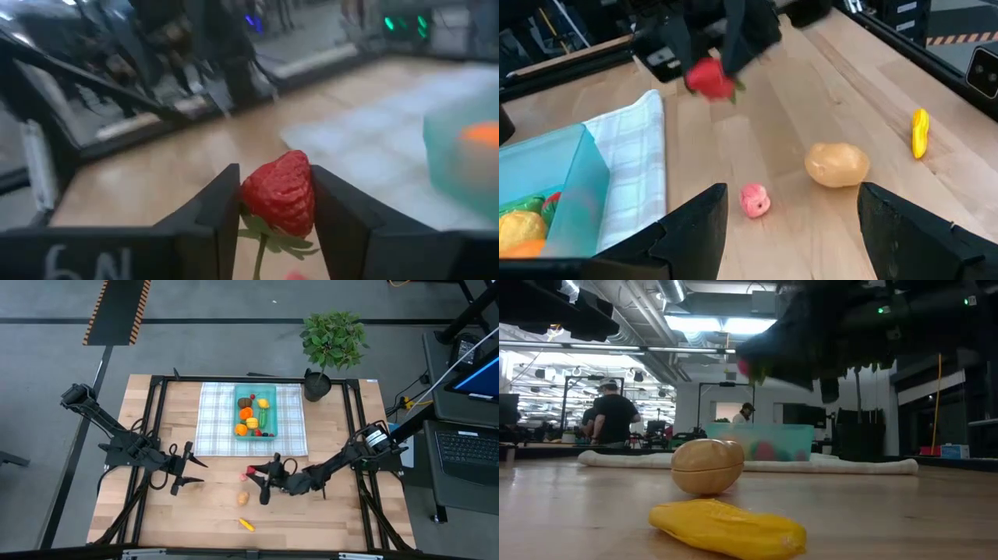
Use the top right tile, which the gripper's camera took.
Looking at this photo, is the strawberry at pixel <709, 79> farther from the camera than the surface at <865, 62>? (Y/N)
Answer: N
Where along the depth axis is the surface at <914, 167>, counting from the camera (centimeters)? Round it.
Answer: The camera is 29 centimeters from the surface at <914, 167>.
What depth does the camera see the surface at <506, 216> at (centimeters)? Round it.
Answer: I'd say 31 centimeters.
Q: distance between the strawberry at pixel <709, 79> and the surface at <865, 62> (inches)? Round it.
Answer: My estimate is 12 inches.
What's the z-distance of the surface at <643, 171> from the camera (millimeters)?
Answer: Around 378 millimeters.
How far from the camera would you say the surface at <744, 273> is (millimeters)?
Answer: Maybe 255 millimeters.
